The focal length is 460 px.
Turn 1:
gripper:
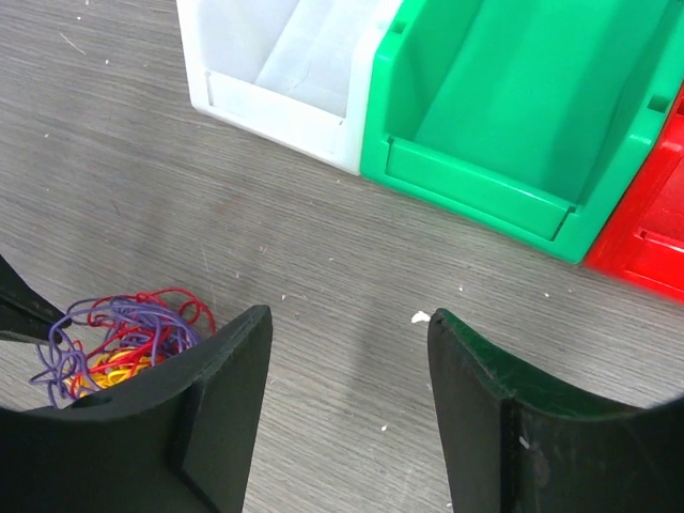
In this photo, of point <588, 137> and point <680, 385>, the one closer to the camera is point <680, 385>.
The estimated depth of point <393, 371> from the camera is 0.254m.
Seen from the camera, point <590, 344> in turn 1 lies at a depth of 0.231m.
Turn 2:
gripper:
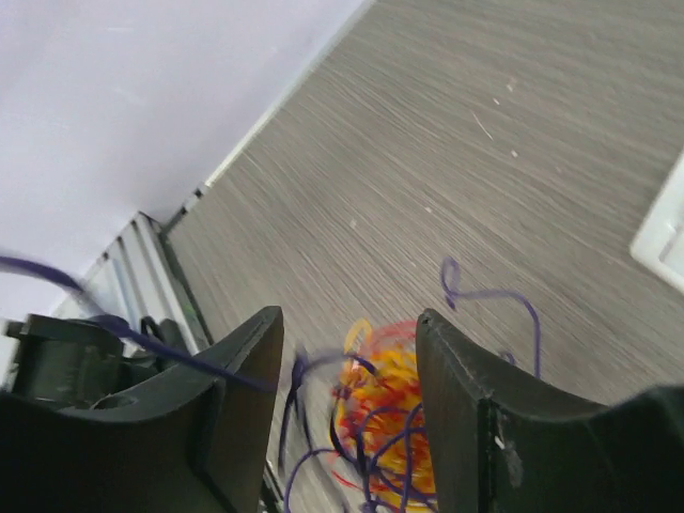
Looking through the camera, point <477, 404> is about 0.074m away.
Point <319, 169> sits 0.452m from the camera.
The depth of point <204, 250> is 0.505m.
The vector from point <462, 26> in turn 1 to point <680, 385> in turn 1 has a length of 0.222m.
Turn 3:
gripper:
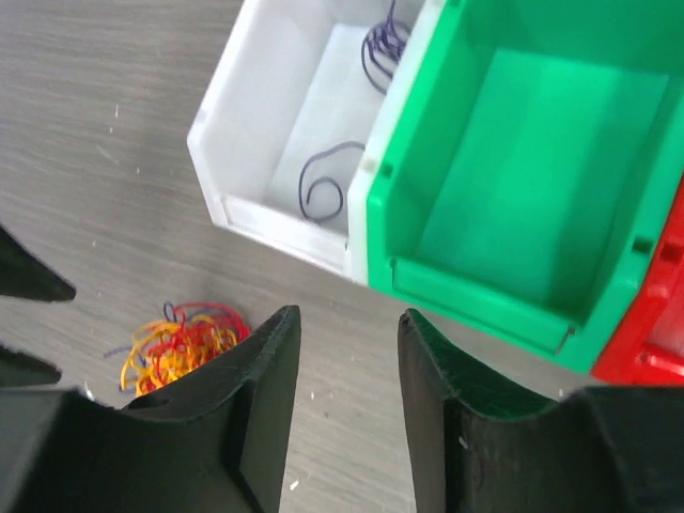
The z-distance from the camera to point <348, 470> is 0.283m.
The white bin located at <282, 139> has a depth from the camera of 0.331m.
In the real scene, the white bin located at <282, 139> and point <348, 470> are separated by 0.225m, point to point.
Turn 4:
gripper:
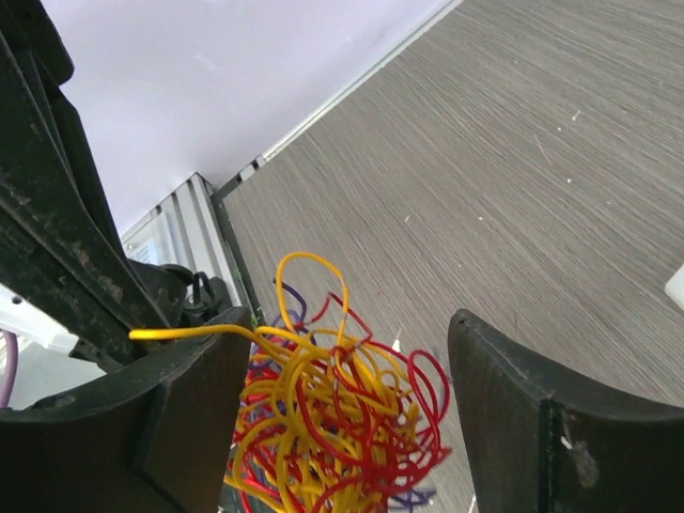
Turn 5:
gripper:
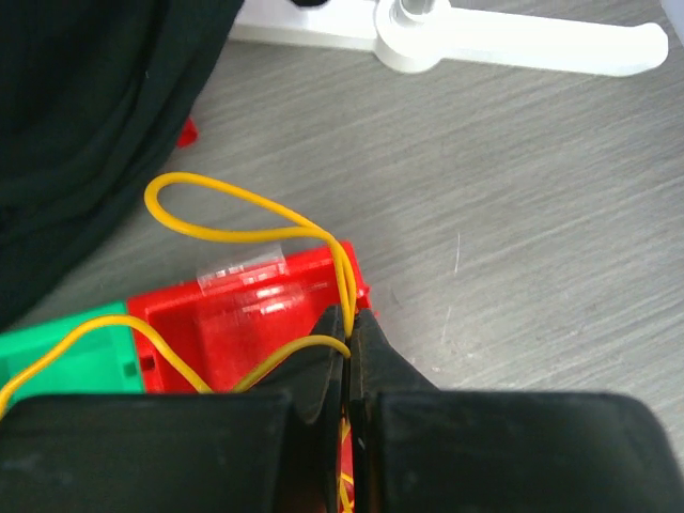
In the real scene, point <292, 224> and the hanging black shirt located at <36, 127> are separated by 0.155m, point to point.
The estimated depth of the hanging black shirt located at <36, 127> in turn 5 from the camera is 0.244m.
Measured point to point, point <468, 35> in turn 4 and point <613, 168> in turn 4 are 0.248m apart.
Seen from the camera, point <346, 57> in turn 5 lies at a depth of 0.348m.
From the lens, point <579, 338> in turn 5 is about 0.315m away.
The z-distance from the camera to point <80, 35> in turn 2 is 0.490m.
